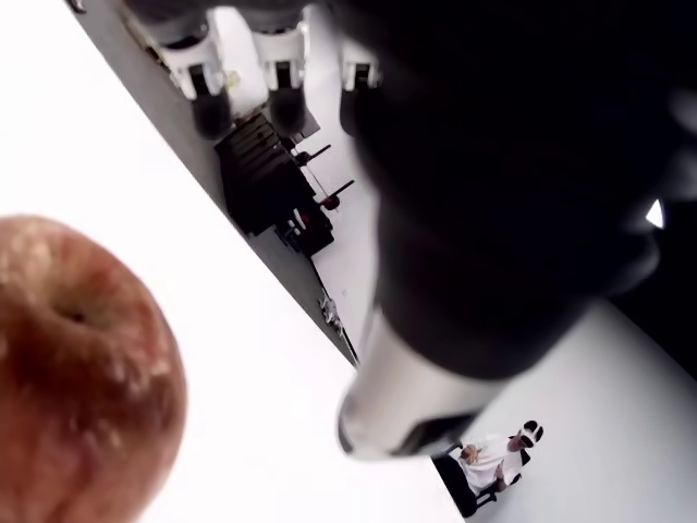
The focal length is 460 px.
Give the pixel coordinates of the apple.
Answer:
[75, 369]

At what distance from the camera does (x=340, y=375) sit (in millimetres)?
559
